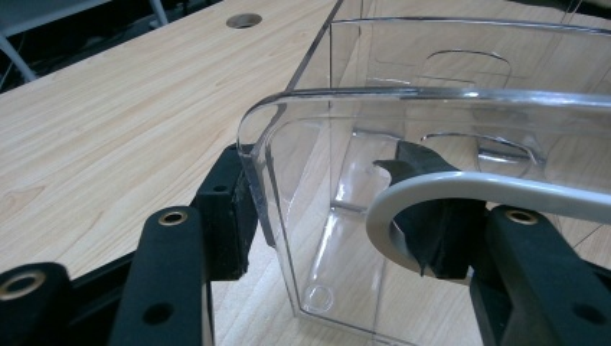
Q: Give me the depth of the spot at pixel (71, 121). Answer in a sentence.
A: I'd estimate 11.8 inches.
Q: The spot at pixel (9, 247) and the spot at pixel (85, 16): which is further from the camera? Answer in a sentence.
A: The more distant is the spot at pixel (85, 16).
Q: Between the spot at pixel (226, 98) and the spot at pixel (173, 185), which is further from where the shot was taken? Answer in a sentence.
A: I think the spot at pixel (226, 98).
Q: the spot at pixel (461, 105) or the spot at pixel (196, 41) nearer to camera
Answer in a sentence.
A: The spot at pixel (461, 105) is nearer.
